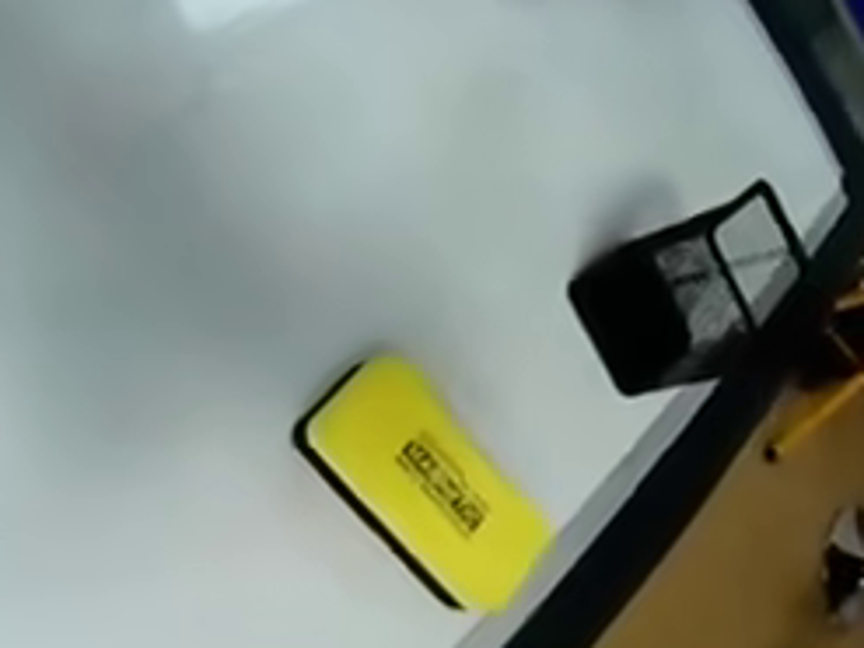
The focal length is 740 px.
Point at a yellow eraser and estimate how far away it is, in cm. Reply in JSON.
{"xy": [383, 436], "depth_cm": 27.8}
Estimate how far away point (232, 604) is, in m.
0.26
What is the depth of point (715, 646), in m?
1.61
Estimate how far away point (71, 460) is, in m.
0.23
